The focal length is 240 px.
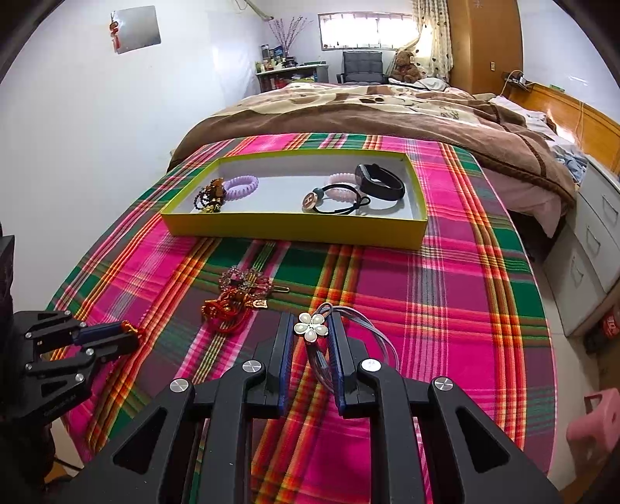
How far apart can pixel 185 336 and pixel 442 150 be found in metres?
0.47

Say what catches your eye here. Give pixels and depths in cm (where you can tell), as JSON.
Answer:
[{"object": "white pearl flower", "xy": [310, 328], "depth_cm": 11.5}, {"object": "black watch band", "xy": [382, 180]}, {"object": "brown blanket", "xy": [368, 113], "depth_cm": 75.1}, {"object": "plaid cloth", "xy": [446, 291], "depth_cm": 16.4}, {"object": "yellow tray", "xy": [295, 233], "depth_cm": 21.3}, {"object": "purple coil tie", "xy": [240, 186]}]

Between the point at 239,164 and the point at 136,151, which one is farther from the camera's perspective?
the point at 136,151

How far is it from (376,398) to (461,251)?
0.18 m

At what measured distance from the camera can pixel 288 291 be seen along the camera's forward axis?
183 millimetres

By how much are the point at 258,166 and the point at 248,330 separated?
25.1cm

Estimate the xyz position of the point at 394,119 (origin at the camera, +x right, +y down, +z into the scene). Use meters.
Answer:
(0.307, -0.502, 0.701)

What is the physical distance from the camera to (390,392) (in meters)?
0.06

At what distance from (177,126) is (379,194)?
1.81 m

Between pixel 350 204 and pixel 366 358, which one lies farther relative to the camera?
pixel 350 204

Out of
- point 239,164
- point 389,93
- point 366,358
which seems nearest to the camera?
point 366,358

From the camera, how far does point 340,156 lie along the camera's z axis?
0.963 ft

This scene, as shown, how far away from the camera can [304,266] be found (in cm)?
19.9

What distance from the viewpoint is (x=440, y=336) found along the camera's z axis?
5.52 inches

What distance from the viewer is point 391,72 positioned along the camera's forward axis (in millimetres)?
1901

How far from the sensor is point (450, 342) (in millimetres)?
135

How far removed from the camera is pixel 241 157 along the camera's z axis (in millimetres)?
325

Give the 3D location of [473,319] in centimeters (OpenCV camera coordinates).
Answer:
(12.3, 4.4, 14.3)
